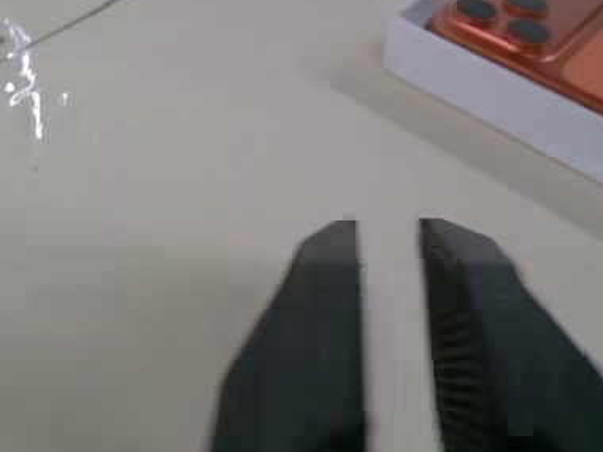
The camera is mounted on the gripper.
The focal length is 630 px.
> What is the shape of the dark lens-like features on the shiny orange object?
Round
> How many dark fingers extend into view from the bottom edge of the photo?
Two
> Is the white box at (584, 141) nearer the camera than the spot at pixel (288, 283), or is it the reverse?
The spot at pixel (288, 283).
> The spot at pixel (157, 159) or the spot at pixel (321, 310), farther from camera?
The spot at pixel (157, 159).
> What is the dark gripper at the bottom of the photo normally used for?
Grasping and holding objects
